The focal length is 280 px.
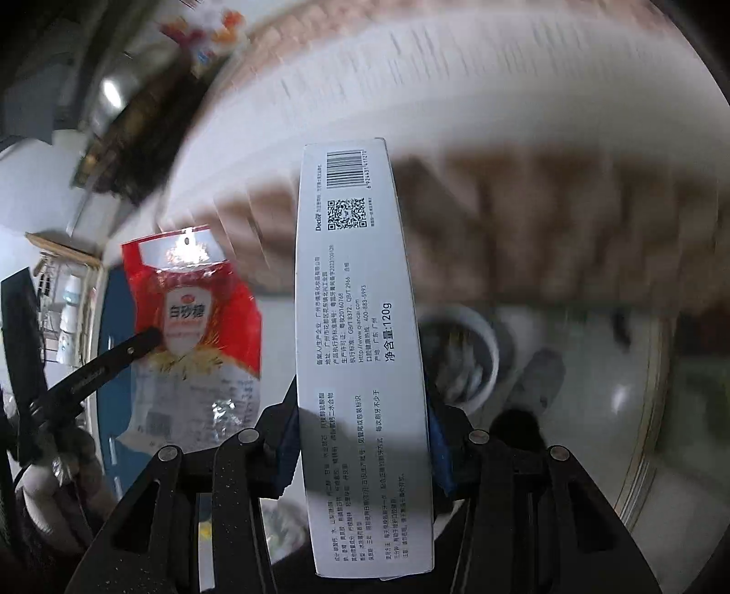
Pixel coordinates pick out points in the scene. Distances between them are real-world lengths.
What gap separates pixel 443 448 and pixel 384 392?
0.088 ft

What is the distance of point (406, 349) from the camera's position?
9.5 cm

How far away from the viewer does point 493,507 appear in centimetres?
4.7

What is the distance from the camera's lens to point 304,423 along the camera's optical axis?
88 millimetres

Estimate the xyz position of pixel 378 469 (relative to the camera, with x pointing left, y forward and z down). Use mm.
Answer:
(-5, 82, 52)

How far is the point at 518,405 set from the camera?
0.68 meters

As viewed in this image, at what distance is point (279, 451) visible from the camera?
70 mm

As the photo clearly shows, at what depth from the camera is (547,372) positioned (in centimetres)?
66.3

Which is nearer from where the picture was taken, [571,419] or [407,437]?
[407,437]

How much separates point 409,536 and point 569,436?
0.82m

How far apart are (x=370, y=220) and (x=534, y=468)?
4.23 inches

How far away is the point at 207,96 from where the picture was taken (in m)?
0.40

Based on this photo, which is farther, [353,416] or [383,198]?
[383,198]

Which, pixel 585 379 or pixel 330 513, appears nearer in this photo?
pixel 330 513

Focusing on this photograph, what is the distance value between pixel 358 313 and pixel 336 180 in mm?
68

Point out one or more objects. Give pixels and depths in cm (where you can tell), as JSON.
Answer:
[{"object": "white toothpaste box", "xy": [361, 320], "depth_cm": 9.8}, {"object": "round white bin", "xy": [466, 357]}, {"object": "sugar bag", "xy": [192, 320]}]

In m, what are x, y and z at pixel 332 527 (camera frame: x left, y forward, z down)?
(0.010, 0.075, 0.074)

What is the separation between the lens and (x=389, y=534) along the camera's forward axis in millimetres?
73
